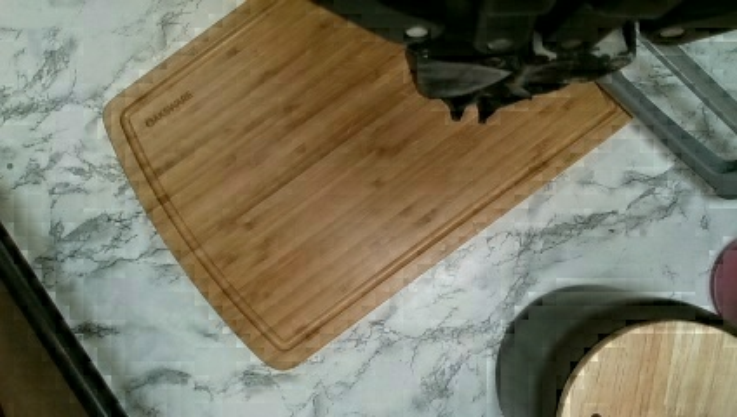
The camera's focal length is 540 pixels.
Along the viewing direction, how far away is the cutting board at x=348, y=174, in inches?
About 18.9 inches.

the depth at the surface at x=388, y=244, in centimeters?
About 47.4 centimeters from the camera.

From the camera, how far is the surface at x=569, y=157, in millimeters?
472 millimeters, roughly.

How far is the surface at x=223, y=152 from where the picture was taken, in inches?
I'd say 19.3 inches.

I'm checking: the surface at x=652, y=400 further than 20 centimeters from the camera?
Yes.

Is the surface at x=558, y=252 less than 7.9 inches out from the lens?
No.

